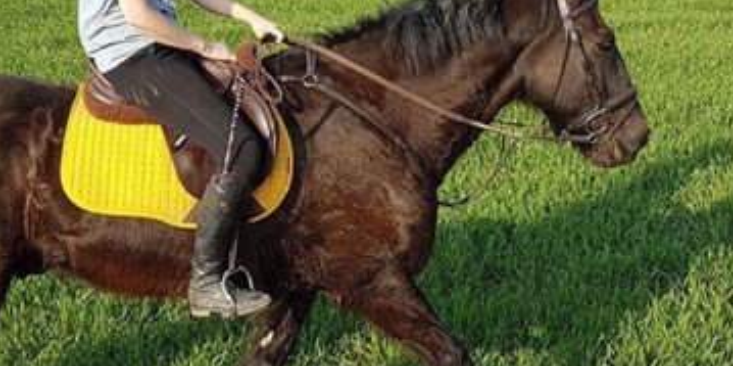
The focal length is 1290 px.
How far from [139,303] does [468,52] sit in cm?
280

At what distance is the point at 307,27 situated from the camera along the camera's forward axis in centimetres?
1780

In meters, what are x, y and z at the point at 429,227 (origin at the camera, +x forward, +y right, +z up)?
(5.27, 0.26, -0.18)

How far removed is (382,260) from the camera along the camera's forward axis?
17.1ft

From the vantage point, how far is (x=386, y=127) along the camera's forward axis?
5.24 meters

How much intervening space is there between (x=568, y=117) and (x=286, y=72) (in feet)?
3.85

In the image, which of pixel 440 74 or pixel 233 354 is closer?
pixel 440 74

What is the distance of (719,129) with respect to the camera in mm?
11452

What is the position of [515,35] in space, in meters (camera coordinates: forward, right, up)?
(5.21, 0.60, 0.60)

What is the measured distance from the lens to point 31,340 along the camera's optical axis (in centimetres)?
667

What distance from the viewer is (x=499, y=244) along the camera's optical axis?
8226mm

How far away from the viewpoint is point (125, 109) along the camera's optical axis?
16.5ft

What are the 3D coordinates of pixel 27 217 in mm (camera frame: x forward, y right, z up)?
(5138, -1338, -137)

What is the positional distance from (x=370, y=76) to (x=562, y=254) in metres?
3.13

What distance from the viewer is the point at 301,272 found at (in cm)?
527

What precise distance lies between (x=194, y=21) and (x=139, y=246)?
13.3 m

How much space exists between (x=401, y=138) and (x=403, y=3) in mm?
578

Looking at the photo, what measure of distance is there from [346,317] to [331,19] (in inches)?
472

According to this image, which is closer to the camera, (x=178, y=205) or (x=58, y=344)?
(x=178, y=205)

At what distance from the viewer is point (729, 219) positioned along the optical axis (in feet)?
28.2

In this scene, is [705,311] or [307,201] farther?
[705,311]
